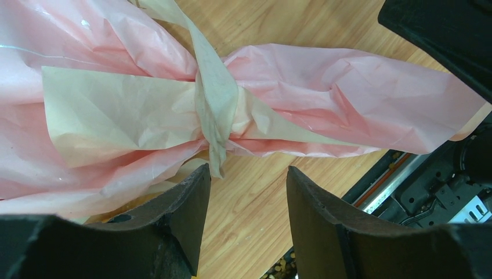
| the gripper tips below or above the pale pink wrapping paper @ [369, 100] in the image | Below. |
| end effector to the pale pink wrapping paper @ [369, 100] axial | 6.3 cm. |
